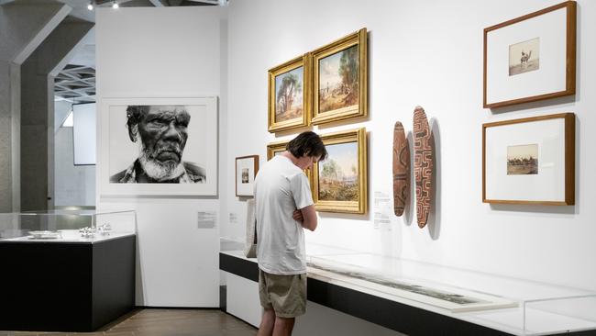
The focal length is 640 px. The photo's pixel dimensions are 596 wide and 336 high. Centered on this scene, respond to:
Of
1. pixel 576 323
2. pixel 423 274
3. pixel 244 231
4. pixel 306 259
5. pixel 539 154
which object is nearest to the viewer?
pixel 576 323

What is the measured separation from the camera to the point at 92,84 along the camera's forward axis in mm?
21609

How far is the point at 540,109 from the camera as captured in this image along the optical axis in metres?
3.18

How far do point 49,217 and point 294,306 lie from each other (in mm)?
3916

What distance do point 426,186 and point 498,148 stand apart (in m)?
0.64

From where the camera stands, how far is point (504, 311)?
2787 mm

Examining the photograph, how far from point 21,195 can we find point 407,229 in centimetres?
1207

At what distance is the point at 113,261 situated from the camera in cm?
741

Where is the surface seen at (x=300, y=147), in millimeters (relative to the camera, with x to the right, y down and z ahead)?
(15, -134, 4133)

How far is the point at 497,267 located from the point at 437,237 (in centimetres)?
56

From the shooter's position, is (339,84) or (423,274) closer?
(423,274)

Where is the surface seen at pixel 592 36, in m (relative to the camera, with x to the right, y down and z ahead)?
(1.34, -0.60, 2.89)

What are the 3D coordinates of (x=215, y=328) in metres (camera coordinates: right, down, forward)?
(-0.91, 1.76, 7.00)

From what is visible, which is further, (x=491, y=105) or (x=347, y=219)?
(x=347, y=219)

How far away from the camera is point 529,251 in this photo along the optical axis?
3.23m

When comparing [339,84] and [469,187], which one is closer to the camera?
[469,187]

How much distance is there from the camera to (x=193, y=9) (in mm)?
8211

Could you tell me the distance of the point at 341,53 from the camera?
5051mm

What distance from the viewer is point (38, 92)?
1420 centimetres

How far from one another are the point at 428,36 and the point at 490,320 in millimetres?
2024

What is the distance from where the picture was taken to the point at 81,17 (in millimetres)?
13531

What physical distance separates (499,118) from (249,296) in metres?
4.33

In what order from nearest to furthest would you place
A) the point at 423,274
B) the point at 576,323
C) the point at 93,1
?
the point at 576,323, the point at 423,274, the point at 93,1
